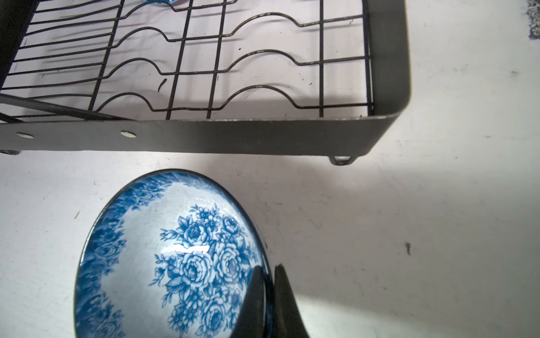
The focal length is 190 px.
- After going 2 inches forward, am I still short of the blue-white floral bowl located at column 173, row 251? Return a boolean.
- False
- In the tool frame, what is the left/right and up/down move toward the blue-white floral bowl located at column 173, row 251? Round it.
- Left by 3 inches, down by 1 inch
